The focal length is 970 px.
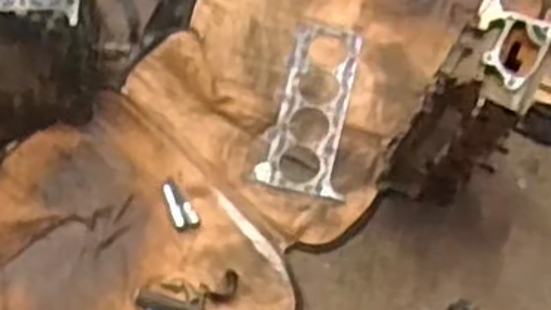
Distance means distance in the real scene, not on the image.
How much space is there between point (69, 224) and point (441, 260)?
1.974ft

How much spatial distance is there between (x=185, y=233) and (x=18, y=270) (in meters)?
0.272

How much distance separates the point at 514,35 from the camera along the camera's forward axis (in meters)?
1.387

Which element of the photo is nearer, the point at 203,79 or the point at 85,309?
the point at 85,309

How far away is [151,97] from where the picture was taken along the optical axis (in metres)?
1.642

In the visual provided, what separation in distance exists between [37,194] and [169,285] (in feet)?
0.887

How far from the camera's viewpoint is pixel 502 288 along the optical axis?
158.6cm

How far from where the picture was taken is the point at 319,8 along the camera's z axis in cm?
176.6

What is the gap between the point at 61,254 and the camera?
1520 millimetres

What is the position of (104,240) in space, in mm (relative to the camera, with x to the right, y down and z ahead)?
(-274, 138, 1542)

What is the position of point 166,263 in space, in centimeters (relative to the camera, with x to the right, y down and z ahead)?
(-17.4, 17.1, 152.9)

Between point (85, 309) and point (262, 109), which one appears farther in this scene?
point (262, 109)

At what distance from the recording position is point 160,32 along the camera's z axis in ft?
5.543

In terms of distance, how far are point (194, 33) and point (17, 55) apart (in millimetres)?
305

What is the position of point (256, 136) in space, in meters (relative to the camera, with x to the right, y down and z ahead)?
(-0.033, -0.031, 1.639)

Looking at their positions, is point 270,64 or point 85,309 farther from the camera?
point 270,64

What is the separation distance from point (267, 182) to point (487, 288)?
15.26 inches

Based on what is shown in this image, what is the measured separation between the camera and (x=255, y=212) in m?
1.582

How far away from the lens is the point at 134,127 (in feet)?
5.315

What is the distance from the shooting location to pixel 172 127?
1624mm

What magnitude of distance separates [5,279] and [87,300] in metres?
0.134
